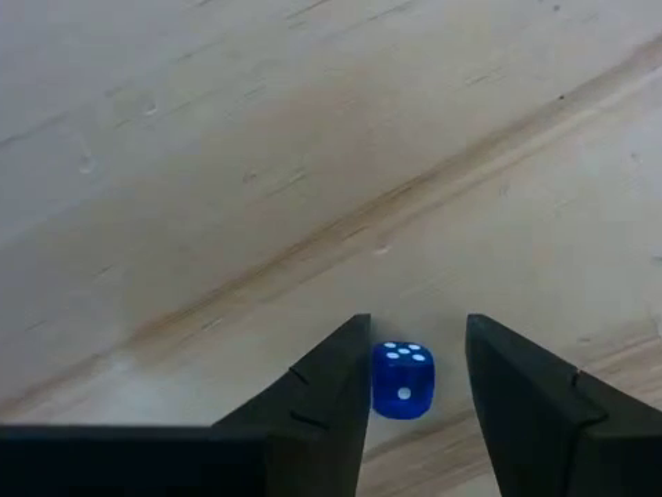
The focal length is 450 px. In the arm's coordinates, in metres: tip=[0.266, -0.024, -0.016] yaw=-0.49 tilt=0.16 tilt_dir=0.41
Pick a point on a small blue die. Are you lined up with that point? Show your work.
Small blue die: at (403, 383)
Going straight down, the gripper lands at: (422, 329)
Gap right in the picture ≈ -0.006 m
Gap up in the picture ≈ -0.009 m
Picture right, in the arm's axes = (cos(yaw), sin(yaw)) = (cos(-0.49), sin(-0.49)) = (0.882, -0.471)
Picture up, in the arm's axes = (-sin(yaw), cos(yaw)) = (0.471, 0.882)
Move = gap right × picture right + gap up × picture up = -0.006 × (0.882, -0.471) + (-0.009) × (0.471, 0.882) = (-0.010, -0.005) m
Target = tip + move = (0.266, -0.024) + (-0.010, -0.005) = (0.256, -0.029) m
Length of the move = √((-0.010)² + (-0.005)²) = 0.011 m
Lined up (within 0.02 m)? 0.011 < 0.02, so yes
